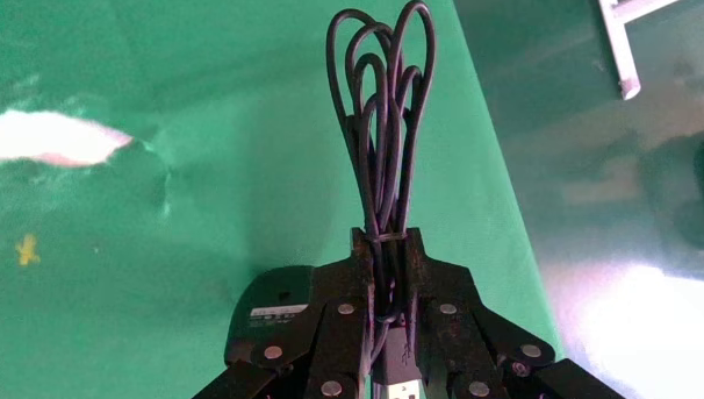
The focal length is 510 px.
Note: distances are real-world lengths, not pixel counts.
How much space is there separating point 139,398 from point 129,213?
0.11 meters

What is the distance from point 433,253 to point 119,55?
25.6cm

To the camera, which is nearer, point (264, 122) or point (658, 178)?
point (264, 122)

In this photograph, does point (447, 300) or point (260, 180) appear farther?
point (260, 180)

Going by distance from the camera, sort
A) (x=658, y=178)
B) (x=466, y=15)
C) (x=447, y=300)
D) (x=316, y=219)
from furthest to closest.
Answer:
(x=658, y=178) > (x=466, y=15) > (x=316, y=219) > (x=447, y=300)

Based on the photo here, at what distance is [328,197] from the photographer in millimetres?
361

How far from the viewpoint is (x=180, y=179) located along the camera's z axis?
317mm

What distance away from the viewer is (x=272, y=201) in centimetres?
34.3

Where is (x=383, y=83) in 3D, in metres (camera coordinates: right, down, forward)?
(0.010, -0.034, 0.154)

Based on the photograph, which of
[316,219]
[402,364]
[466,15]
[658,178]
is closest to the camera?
[402,364]

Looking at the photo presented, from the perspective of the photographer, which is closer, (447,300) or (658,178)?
(447,300)

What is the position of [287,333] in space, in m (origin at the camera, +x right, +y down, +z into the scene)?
(-0.014, 0.029, 0.107)

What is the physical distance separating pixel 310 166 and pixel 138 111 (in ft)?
0.38

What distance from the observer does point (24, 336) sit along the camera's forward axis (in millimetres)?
273

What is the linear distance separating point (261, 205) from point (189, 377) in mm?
119

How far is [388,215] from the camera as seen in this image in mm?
152

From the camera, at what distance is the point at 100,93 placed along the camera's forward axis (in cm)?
30.2

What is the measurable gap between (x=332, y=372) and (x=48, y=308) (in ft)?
0.83

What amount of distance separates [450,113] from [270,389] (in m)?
0.35

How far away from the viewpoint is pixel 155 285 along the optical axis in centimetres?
30.5

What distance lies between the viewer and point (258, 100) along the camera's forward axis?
34.4 centimetres

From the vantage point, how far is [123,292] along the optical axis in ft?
0.97

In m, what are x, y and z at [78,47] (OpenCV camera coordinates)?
(-0.159, -0.088, 0.299)
